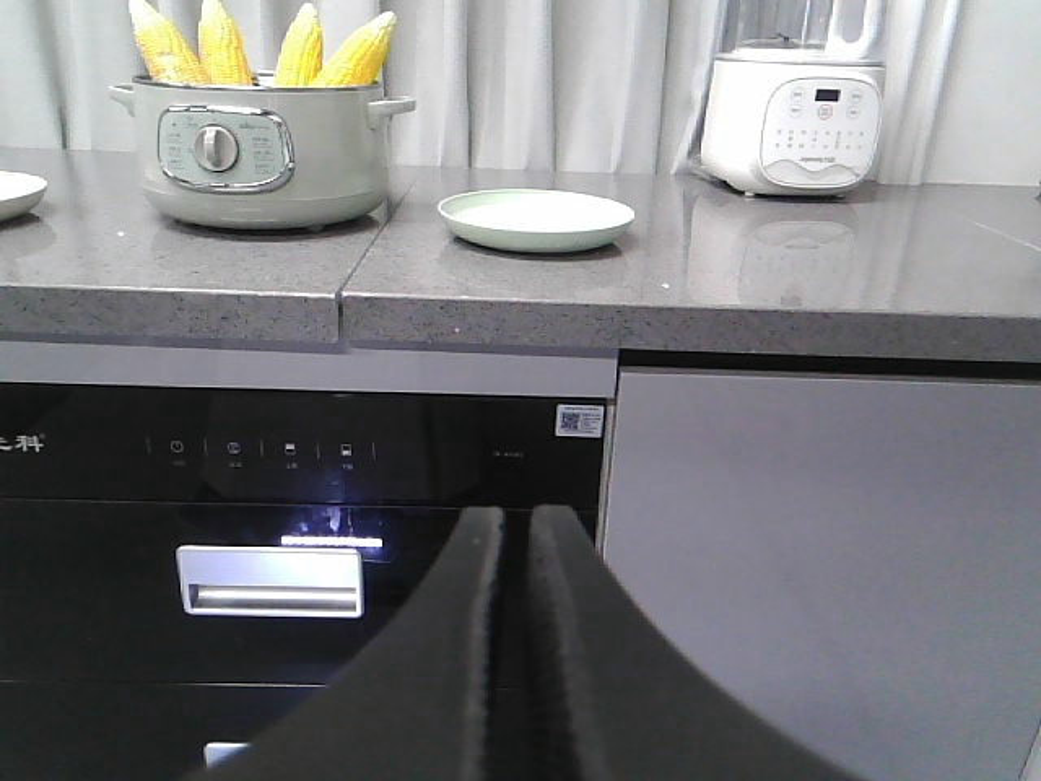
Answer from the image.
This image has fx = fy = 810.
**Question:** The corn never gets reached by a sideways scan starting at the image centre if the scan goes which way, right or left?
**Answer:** Right

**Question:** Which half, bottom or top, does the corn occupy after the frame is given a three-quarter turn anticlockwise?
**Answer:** Top

